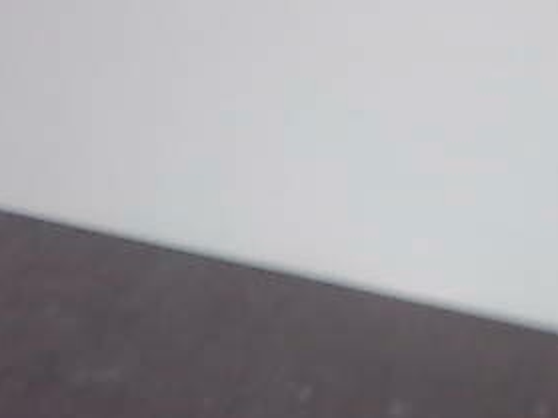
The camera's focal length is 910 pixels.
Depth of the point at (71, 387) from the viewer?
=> 585 millimetres
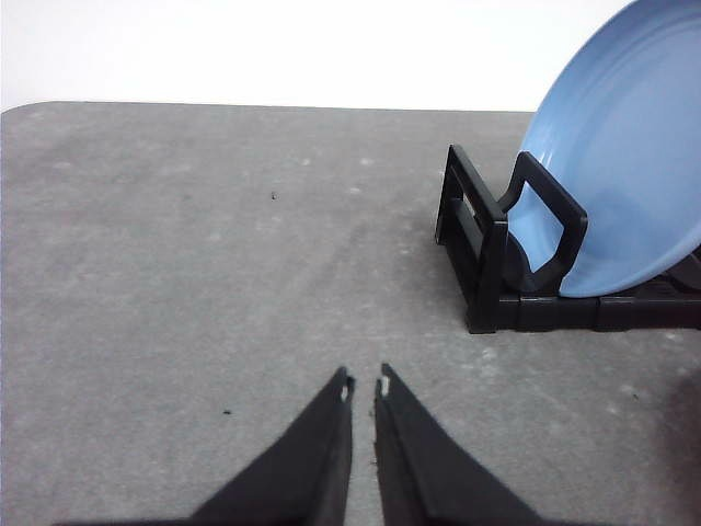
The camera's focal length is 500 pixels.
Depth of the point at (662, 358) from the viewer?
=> 302 millimetres
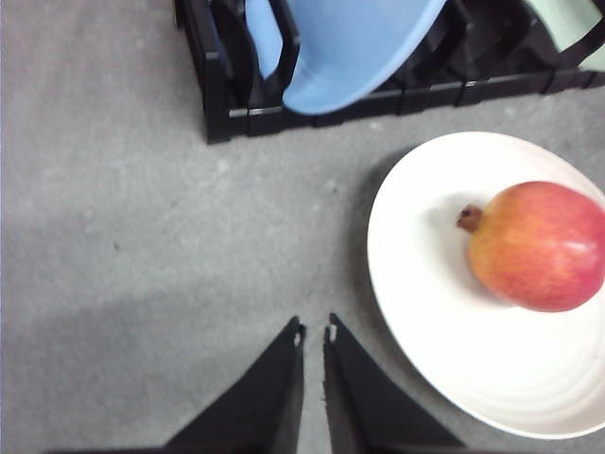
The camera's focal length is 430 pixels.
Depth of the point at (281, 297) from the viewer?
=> 268 millimetres
